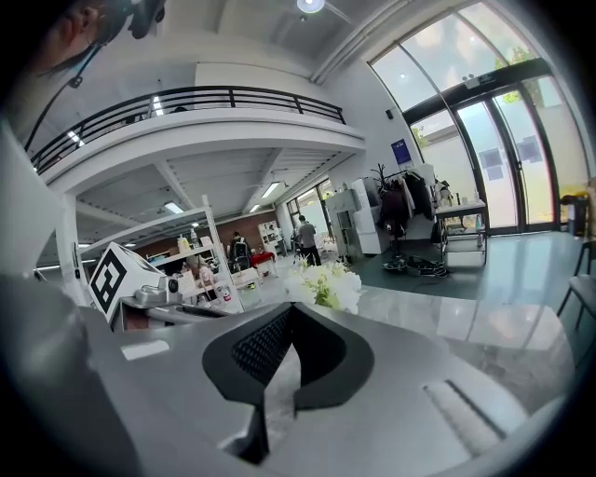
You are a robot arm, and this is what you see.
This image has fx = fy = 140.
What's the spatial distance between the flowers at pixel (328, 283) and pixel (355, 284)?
0.06 m
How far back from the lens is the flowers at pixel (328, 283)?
0.22 m
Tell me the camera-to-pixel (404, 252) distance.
2.28 m
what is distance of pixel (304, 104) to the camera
2.37 m
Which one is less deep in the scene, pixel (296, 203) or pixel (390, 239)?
pixel (390, 239)
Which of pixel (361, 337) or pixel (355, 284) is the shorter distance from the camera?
pixel (361, 337)
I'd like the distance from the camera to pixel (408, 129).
1.91 m
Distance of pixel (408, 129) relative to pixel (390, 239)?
2.34 m
